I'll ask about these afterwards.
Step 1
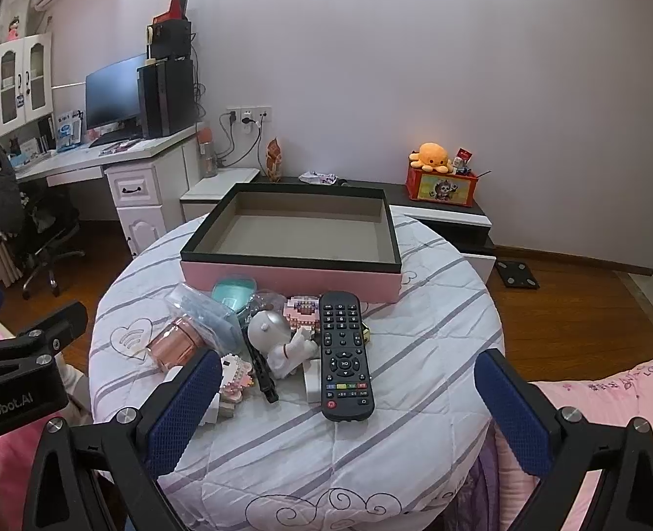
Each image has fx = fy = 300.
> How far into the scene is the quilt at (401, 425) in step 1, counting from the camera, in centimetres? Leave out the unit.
23.7
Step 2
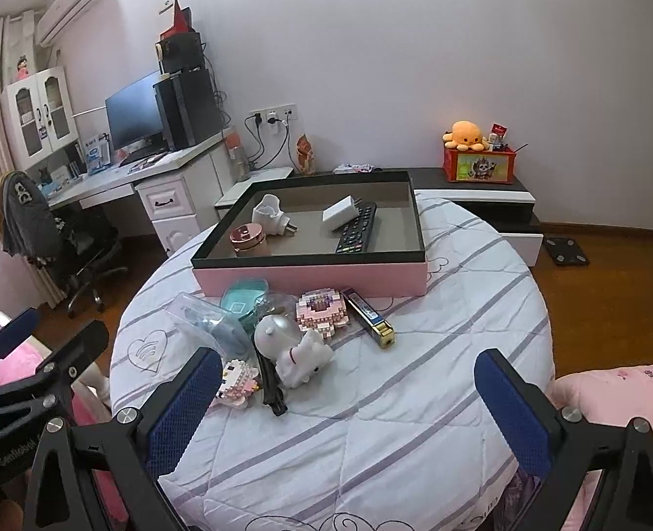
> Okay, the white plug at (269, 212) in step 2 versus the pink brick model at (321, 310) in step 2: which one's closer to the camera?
pink brick model
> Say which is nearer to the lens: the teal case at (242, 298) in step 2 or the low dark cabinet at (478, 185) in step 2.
teal case
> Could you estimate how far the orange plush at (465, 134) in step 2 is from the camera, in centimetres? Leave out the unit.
113.1
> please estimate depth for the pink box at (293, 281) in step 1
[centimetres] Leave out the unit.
36.4
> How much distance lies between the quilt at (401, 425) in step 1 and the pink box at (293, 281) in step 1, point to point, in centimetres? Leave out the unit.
20.7
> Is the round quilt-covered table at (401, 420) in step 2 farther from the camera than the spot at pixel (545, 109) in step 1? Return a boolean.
False
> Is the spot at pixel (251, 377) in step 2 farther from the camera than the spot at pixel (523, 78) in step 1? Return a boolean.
False
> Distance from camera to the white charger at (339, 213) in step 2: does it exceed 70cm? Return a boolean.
False
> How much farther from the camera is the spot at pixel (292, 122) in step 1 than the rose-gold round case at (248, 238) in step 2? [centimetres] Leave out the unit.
105.6
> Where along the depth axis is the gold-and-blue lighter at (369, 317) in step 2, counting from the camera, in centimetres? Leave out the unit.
28.9
